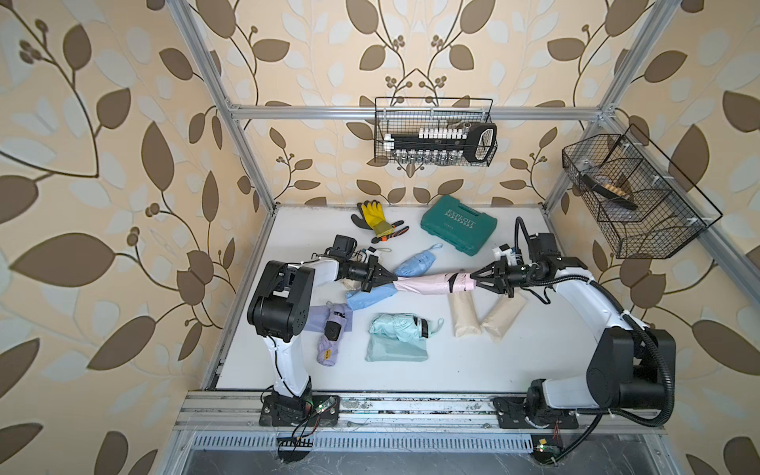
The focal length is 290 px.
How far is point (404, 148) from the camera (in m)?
0.870
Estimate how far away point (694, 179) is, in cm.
65.1
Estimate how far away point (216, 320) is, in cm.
89.6
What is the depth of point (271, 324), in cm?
52.3
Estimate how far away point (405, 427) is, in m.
0.736
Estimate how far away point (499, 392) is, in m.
0.792
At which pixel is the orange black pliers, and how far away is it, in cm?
(376, 239), 110.6 cm
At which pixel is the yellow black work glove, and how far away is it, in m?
(371, 216), 1.159 m
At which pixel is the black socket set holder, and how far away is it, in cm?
(474, 142), 85.3 cm
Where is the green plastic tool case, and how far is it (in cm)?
(446, 219), 112.5 cm
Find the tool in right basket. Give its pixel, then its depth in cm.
(608, 191), 75.2 cm
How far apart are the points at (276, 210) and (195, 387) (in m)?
0.688
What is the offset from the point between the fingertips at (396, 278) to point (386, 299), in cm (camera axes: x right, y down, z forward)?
-3.2, 7.8, 5.9
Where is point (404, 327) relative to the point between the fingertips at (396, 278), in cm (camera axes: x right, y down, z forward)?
2.2, 13.5, -4.4
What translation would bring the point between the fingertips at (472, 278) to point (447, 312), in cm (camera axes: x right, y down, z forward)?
-4.9, 12.3, 11.2
